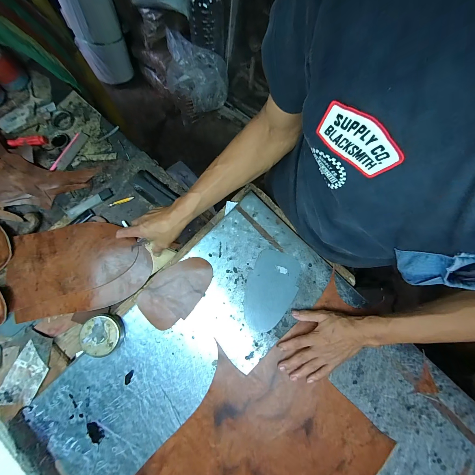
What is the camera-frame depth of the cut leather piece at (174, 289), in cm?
45.5
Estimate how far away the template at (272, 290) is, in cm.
45.5
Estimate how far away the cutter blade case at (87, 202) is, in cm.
51.6
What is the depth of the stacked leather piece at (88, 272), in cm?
47.9
